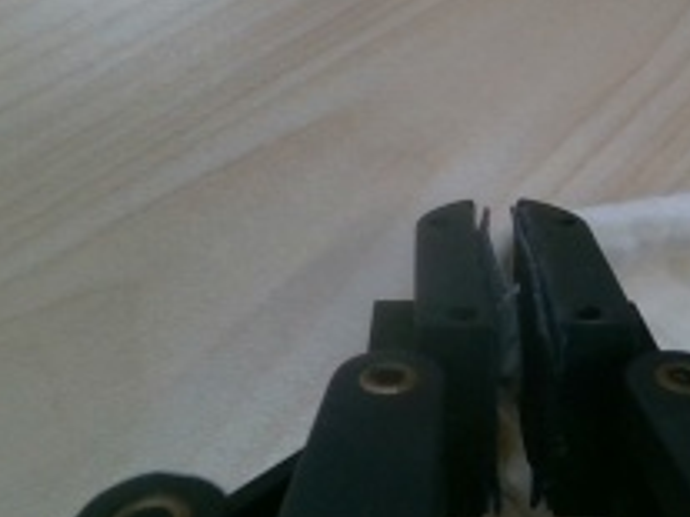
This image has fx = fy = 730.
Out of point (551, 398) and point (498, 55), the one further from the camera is point (498, 55).
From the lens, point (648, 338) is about 0.073 m away.
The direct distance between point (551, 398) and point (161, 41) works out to 0.104 m.
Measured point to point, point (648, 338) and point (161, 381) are 0.072 m apart.
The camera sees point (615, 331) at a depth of 0.072 m.
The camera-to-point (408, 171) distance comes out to 0.128 m.
